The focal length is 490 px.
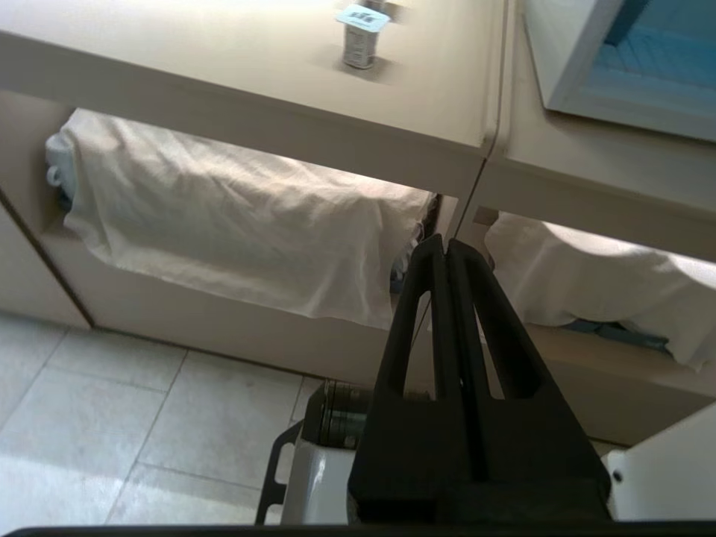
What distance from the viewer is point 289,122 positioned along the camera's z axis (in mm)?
663

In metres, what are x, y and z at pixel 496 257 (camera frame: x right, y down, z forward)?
(0.305, -0.024, 1.041)

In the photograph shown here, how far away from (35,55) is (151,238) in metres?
0.451

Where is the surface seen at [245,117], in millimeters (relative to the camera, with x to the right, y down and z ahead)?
(-150, -204, 674)

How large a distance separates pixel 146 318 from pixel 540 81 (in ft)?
3.491

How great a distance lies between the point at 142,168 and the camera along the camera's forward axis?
3.309 ft

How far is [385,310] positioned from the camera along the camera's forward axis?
1.024 m

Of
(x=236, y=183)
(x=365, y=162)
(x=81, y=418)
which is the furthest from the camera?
(x=81, y=418)

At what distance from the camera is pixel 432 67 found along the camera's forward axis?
724 mm

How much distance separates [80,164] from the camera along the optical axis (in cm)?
101.0

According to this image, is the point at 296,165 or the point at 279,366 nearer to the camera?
the point at 296,165

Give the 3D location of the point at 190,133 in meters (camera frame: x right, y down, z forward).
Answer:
(-0.237, -0.193, 0.722)

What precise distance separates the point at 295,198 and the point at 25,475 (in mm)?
914

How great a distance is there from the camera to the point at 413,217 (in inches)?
37.82

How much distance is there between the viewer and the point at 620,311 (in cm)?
97.6

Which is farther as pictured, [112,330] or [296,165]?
[112,330]

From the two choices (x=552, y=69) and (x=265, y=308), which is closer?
(x=552, y=69)

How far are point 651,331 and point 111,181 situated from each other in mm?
1178

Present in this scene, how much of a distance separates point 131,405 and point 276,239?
63.9cm

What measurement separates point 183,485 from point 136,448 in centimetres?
15.4

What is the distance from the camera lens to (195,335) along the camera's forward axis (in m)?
1.297

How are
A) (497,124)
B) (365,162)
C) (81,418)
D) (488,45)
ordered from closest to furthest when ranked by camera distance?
(497,124), (365,162), (488,45), (81,418)

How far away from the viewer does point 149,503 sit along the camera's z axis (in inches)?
45.89
